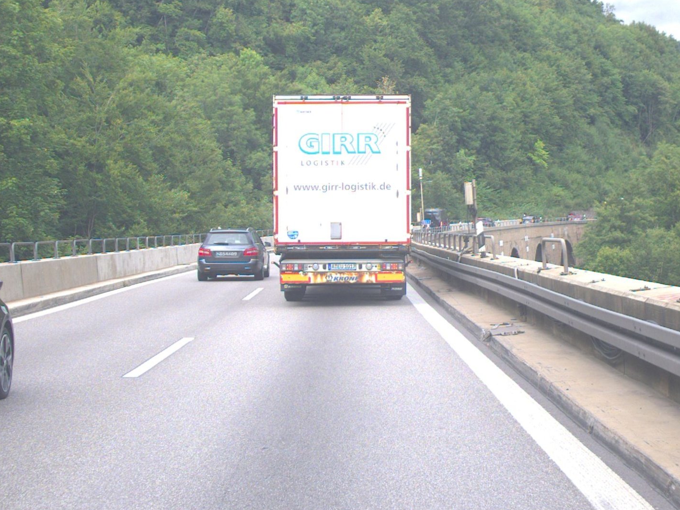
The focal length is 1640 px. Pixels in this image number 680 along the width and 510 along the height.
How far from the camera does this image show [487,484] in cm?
998

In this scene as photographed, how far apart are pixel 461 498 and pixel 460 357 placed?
10362 millimetres

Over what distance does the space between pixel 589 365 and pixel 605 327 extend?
47.5 inches

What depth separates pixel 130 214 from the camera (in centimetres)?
7465

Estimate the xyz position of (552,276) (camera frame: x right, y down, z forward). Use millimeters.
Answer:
(2770, 273, 21344)

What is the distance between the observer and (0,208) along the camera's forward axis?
174ft

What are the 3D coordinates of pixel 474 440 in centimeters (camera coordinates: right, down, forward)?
(98, 133, 1190)

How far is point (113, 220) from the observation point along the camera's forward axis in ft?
254

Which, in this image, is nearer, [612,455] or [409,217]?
[612,455]

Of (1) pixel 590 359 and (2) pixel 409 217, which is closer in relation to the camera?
(1) pixel 590 359

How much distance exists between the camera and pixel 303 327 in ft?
85.4

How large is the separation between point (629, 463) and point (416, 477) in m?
1.39

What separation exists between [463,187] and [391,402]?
15.4 metres

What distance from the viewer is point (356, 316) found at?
2887 centimetres

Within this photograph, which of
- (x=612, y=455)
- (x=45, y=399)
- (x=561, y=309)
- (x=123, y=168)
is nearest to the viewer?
(x=612, y=455)

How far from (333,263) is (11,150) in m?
34.2

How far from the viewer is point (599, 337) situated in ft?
50.1

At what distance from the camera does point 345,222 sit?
29576 millimetres

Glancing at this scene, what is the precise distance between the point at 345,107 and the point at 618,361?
1497 centimetres

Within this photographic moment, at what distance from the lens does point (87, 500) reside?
31.4 ft

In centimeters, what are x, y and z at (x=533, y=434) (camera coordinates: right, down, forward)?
(145, 134, 1225)

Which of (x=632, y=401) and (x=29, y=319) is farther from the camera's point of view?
(x=29, y=319)

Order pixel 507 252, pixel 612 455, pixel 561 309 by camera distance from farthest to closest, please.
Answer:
1. pixel 507 252
2. pixel 561 309
3. pixel 612 455
